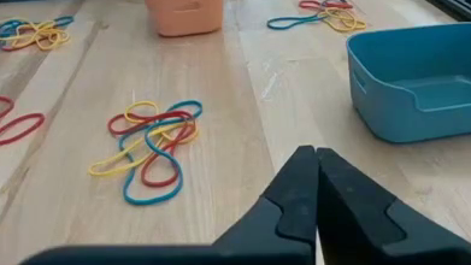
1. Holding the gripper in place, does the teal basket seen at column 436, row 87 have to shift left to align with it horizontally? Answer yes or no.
Yes
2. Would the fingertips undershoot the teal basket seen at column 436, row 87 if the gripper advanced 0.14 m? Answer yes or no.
Yes
